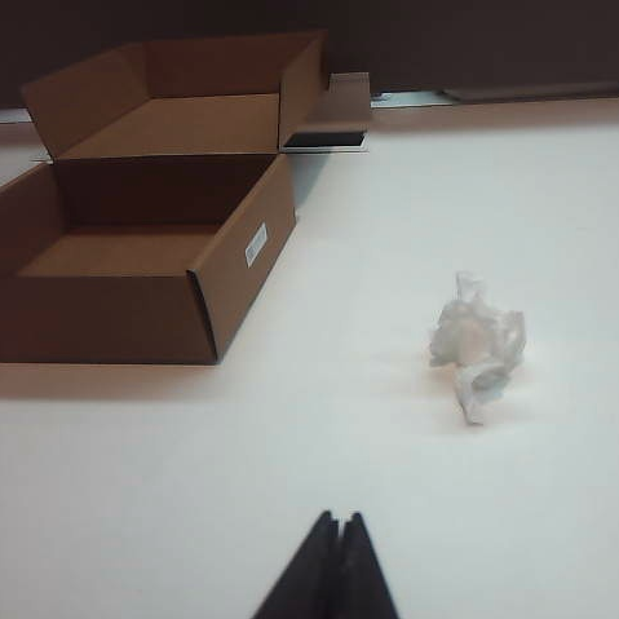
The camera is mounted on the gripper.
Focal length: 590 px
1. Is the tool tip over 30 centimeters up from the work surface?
no
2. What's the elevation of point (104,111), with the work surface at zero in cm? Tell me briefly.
Relative to the work surface, the height of point (104,111) is 6.8 centimeters.
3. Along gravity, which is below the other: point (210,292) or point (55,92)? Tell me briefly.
The one that's lower is point (210,292).
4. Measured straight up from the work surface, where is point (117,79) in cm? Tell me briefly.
Relative to the work surface, the height of point (117,79) is 8.8 centimeters.
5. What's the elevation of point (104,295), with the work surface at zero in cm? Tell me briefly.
Relative to the work surface, the height of point (104,295) is 5.0 centimeters.
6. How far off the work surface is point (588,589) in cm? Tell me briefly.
Point (588,589) is 0.0 centimeters above the work surface.
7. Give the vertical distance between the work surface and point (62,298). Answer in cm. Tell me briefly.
Measured up from the work surface, point (62,298) is at 4.8 centimeters.
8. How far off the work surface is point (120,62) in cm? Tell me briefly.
Point (120,62) is 9.9 centimeters above the work surface.
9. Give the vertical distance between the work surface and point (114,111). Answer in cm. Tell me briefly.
Measured up from the work surface, point (114,111) is at 6.4 centimeters.
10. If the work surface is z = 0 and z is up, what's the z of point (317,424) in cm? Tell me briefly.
Relative to the work surface, the height of point (317,424) is 0.0 centimeters.
